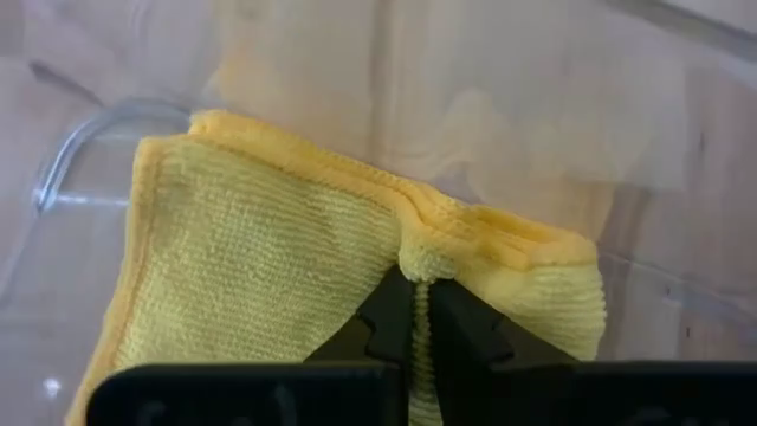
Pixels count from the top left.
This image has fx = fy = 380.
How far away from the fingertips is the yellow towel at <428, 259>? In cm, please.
From the fingertips, the distance to the yellow towel at <428, 259> comes to 1.9 centimetres.
